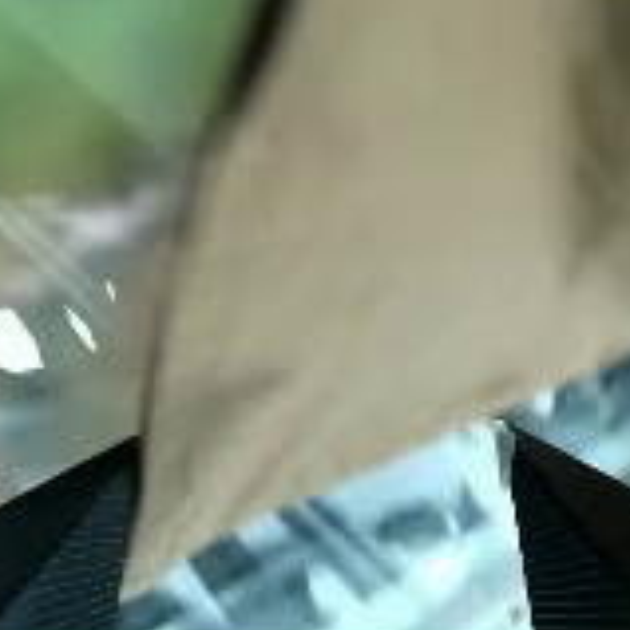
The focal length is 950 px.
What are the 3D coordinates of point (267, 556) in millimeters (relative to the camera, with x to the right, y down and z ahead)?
(-15, 76, 299)

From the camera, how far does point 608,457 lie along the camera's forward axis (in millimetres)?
429

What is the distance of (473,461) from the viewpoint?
0.346m

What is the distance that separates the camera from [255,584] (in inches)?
11.75

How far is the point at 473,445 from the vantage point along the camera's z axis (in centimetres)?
34.6

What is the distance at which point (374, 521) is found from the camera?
323mm

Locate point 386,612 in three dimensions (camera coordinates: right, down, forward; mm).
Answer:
(25, 106, 340)

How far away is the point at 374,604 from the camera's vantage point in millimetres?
333

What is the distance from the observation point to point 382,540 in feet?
1.076

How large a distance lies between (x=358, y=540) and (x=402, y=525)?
19 mm

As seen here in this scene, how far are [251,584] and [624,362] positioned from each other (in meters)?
0.201

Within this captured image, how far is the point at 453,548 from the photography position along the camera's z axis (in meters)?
0.354

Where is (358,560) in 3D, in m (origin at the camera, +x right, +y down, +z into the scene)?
(0.015, 0.084, 0.323)

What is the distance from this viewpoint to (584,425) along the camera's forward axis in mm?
403
